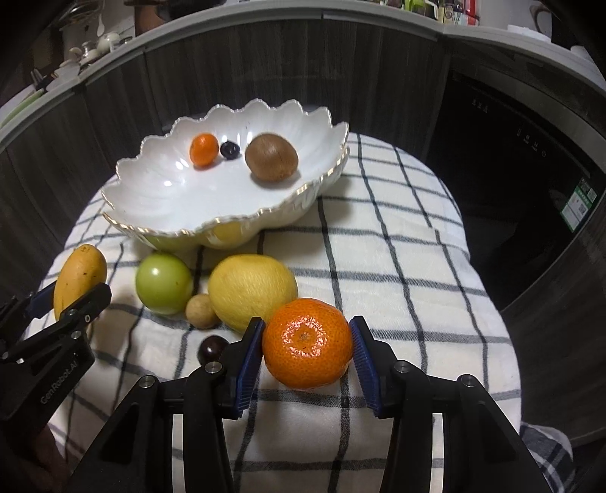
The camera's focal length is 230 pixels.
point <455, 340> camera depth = 0.154 metres.
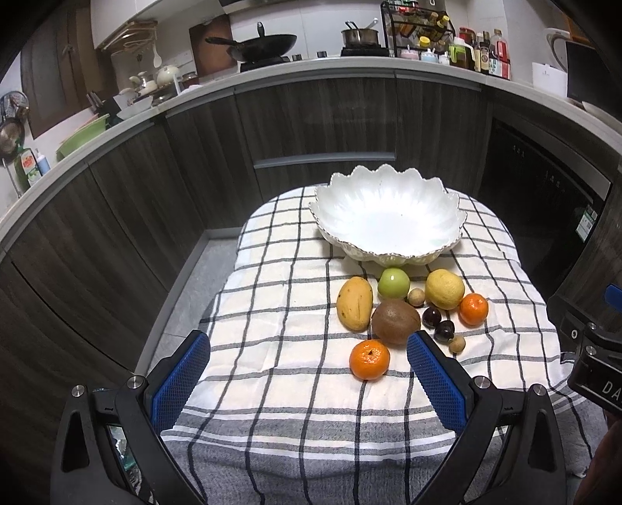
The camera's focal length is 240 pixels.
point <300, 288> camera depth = 0.376 metres.
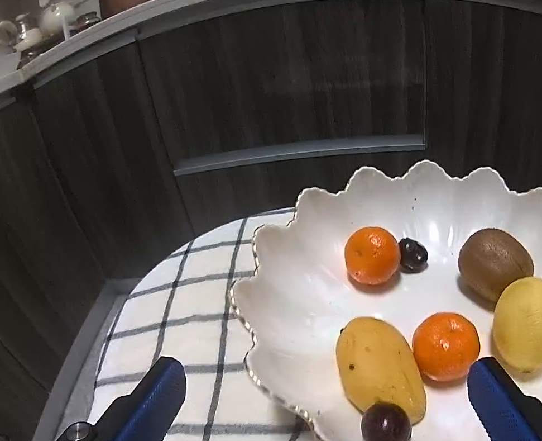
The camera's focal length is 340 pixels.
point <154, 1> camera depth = 0.579 metres.
